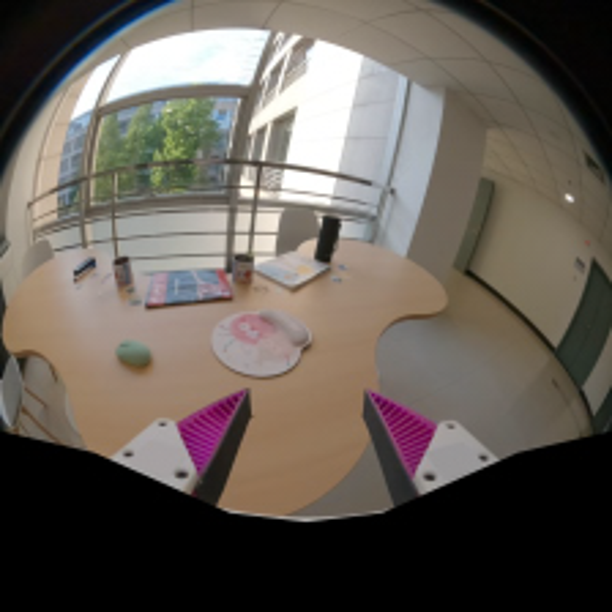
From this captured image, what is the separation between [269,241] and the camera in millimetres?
2167

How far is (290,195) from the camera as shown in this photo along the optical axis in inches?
80.91

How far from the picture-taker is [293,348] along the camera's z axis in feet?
1.87

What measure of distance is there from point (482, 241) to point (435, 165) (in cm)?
348.1

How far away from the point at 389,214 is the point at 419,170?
1.996 ft

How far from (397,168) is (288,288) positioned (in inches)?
84.57

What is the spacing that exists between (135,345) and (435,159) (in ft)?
8.18

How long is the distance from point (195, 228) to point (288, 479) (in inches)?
80.58

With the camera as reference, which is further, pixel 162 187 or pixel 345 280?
pixel 162 187

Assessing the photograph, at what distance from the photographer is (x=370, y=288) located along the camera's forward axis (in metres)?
0.94

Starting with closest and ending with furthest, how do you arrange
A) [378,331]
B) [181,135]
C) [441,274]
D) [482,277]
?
[378,331], [181,135], [441,274], [482,277]

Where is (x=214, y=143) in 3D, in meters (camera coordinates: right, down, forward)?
(-0.767, -1.348, 1.540)

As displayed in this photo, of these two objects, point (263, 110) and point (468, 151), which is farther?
point (468, 151)

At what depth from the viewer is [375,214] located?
7.997ft

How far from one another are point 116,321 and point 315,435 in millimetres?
588

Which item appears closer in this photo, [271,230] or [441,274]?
[271,230]

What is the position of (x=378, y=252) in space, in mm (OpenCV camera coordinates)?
(437, -319, 1389)

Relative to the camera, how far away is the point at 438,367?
1840mm

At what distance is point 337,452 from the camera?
36.5 centimetres

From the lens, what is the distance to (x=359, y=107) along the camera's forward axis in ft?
7.65

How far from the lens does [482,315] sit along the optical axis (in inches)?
116.15

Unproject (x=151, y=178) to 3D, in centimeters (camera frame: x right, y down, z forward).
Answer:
(-129.2, -105.3, 145.9)

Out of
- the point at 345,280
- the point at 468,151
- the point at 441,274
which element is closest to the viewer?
the point at 345,280
